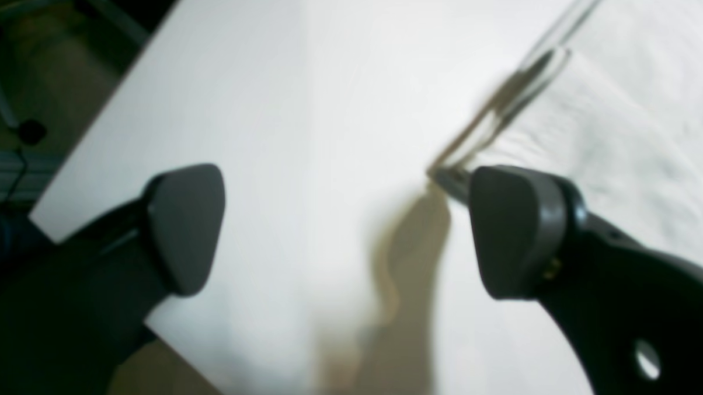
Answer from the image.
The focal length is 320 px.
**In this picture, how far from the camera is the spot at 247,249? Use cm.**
~14.0 cm.

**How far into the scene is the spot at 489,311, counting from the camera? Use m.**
~0.129 m.

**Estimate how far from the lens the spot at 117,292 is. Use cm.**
~6.2 cm.

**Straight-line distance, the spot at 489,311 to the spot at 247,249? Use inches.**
~4.2 in.

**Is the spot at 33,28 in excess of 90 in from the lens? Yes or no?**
No.

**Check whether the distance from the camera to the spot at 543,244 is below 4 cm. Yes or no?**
No.

